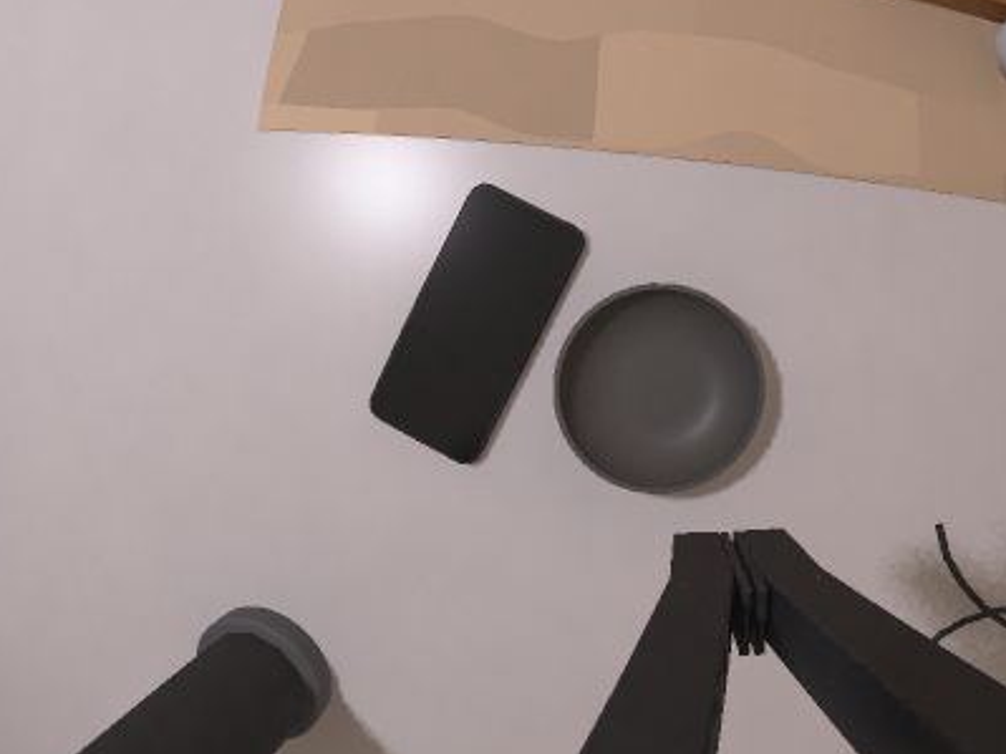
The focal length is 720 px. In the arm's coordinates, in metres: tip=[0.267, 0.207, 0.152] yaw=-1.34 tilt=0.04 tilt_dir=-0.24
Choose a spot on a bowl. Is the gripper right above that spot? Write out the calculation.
Bowl: pixel (659, 389)
Spot straight below the gripper: (658, 407)
Gap right in the picture ~ 0.000 m
Gap up in the picture ~ 0.010 m
Picture right, in the arm's axes = (cos(yaw), sin(yaw)) = (cos(-1.34), sin(-1.34)) = (0.229, -0.973)
Picture up, in the arm's axes = (-sin(yaw), cos(yaw)) = (0.973, 0.229)
Move = gap right * picture right + gap up * picture up = 0.000 * (0.229, -0.973) + 0.010 * (0.973, 0.229) = (0.010, 0.002) m
Goal = tip + move = (0.267, 0.207) + (0.010, 0.002) = (0.277, 0.209) m
Distance to move = sqrt(0.010**2 + 0.002**2) = 0.010 m
Lined up (within 0.02 m)? 0.010 < 0.02, so yes
